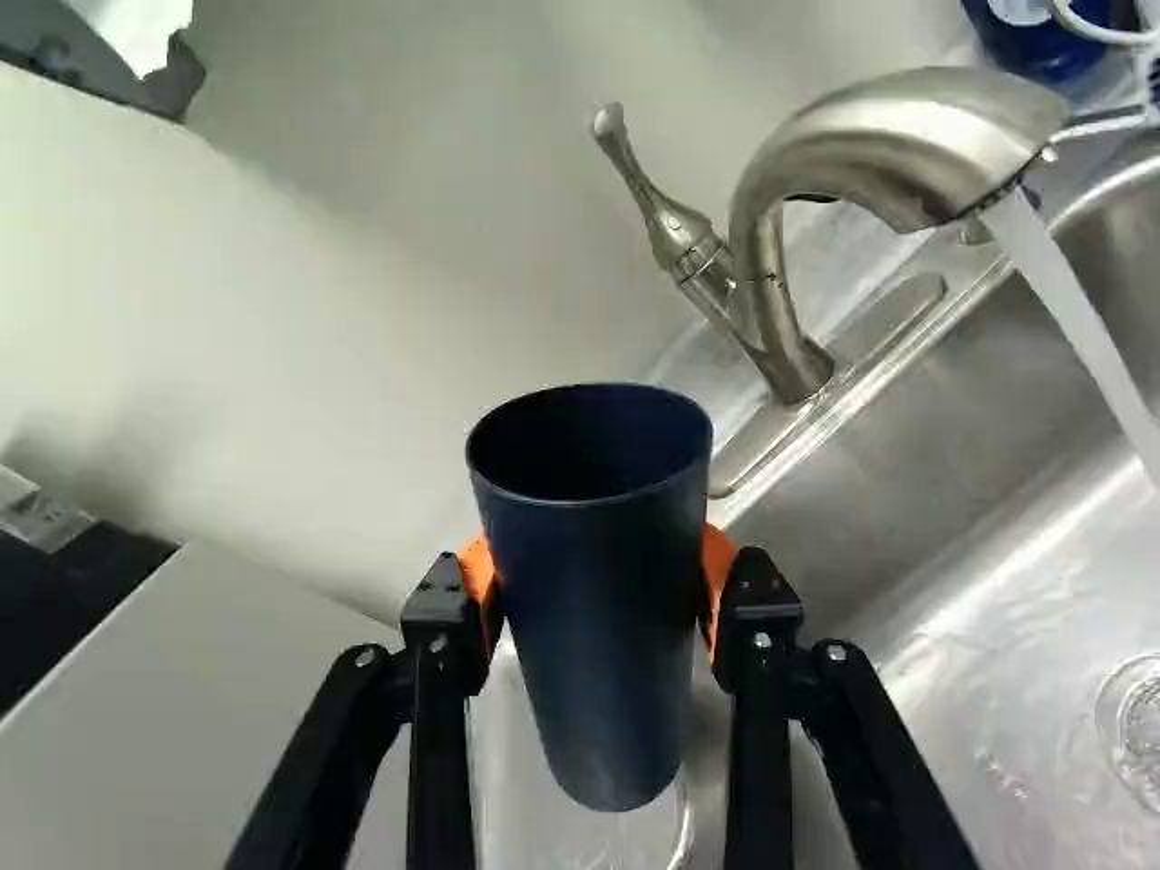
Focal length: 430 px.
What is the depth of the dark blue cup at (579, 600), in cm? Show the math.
True size ≈ 15.1 cm
Edge pixels: (568, 792), (592, 385)
Size in pixels = √((592 - 568)² + (792 - 385)²) = 408 px
Distance from the camera = focal length × true size / size in pixels = 430 × 15.1 / 408 = 15.9 cm
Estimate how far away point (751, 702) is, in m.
0.105
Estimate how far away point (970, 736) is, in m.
0.315
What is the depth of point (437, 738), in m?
0.099
